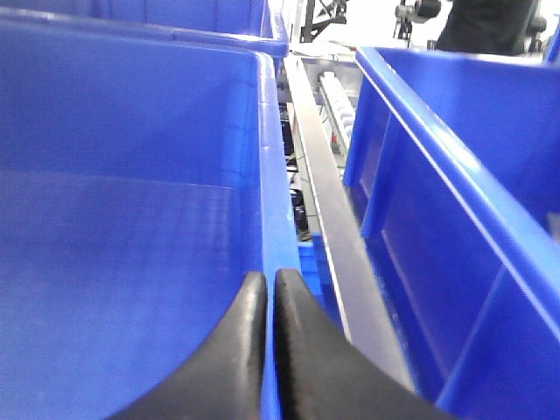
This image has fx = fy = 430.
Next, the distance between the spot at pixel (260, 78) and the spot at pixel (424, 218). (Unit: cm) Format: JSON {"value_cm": 17.0}
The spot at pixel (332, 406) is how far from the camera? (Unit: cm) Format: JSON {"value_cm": 6.1}
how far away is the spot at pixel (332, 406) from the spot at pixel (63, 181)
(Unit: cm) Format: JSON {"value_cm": 46.6}
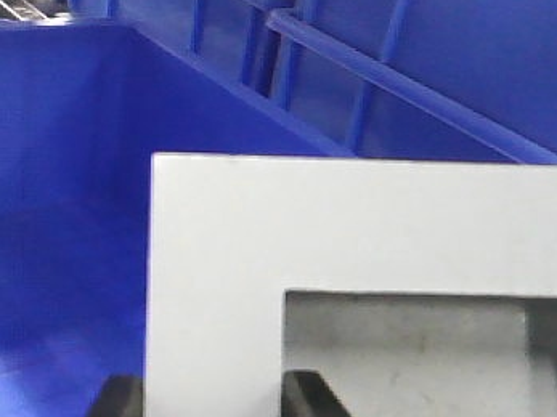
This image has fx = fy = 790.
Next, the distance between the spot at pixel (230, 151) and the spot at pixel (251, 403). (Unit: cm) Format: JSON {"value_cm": 48.8}
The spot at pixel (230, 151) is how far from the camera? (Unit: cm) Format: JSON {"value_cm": 59.5}
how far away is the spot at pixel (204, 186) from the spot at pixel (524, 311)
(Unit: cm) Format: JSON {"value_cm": 5.5}
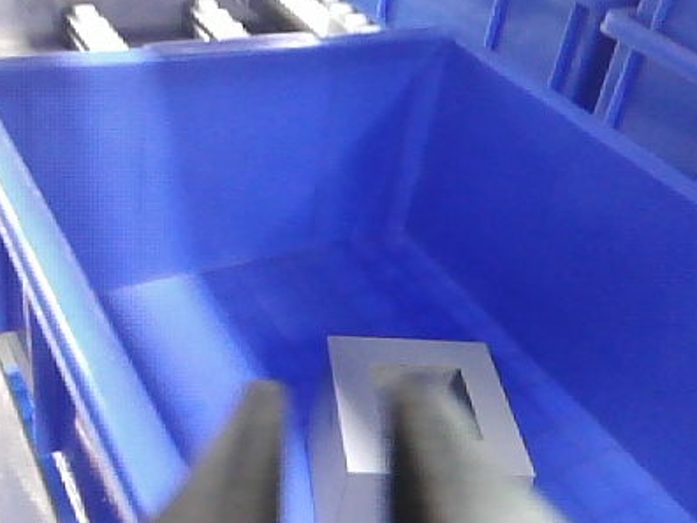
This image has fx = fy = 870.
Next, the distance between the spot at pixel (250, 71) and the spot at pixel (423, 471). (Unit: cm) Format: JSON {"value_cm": 47.0}
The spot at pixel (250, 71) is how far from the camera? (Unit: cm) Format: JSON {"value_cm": 53.8}
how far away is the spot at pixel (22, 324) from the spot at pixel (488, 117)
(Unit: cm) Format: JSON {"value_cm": 32.9}
